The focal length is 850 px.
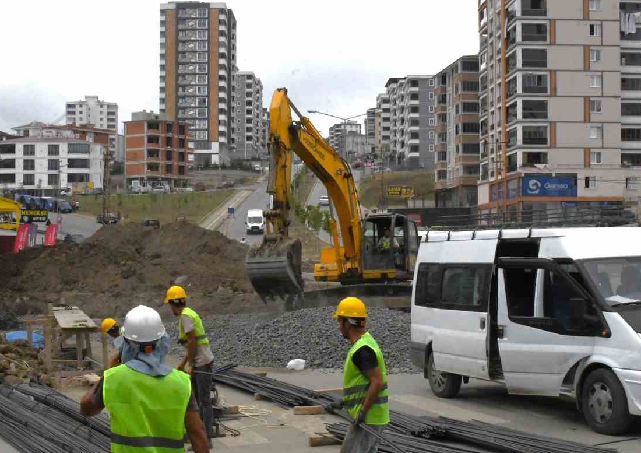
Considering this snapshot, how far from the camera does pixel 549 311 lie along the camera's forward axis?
11.1m

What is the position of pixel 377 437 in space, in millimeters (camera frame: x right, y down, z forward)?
(449, 1677, 6828)

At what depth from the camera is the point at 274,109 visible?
21701 mm

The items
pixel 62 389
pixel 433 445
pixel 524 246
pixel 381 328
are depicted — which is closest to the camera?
pixel 433 445

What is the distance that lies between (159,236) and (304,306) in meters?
16.9

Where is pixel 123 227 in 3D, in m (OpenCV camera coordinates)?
(-9.70, 0.03, 41.60)

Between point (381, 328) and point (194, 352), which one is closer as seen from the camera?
point (194, 352)

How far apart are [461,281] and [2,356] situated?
7895 mm

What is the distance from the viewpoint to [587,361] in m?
10.4

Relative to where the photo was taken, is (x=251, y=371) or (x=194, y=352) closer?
(x=194, y=352)

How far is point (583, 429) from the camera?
35.0ft

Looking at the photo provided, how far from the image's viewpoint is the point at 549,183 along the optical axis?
68704 millimetres

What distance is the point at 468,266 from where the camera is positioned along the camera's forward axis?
12.5 metres

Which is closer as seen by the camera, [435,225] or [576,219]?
[576,219]

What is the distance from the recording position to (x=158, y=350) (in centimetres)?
448

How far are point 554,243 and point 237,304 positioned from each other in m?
19.6

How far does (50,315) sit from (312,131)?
8425 mm

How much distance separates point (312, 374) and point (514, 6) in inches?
2411

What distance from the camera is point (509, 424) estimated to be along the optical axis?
11108mm

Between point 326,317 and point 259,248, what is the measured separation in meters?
2.85

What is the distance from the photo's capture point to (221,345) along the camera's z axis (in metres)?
19.4

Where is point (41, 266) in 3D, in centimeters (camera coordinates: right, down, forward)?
(-1226, 174, 3678)

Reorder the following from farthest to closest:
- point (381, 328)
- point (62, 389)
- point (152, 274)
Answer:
point (152, 274)
point (381, 328)
point (62, 389)
